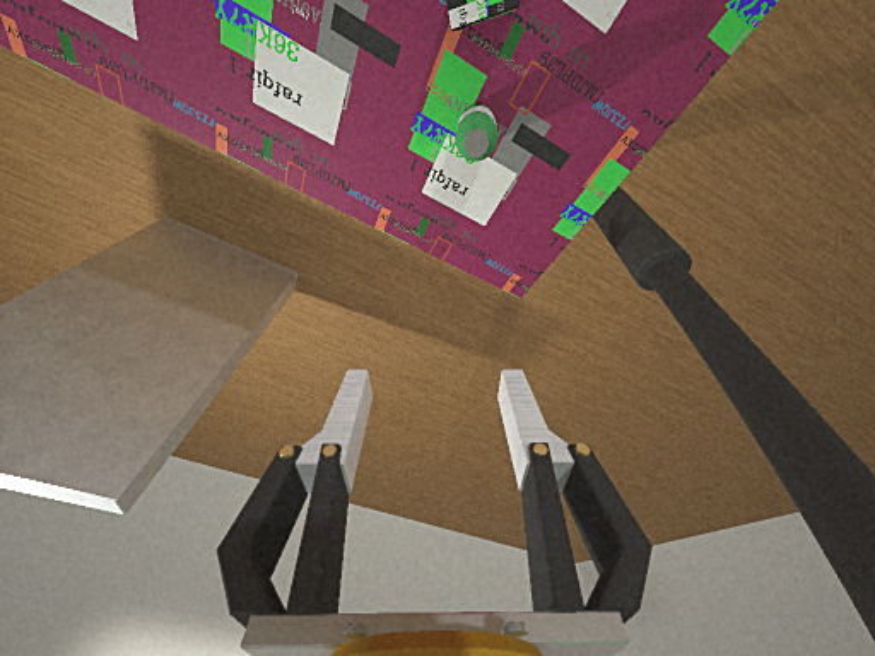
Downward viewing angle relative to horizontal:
48 degrees
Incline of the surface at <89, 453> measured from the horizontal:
90 degrees
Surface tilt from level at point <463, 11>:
0 degrees
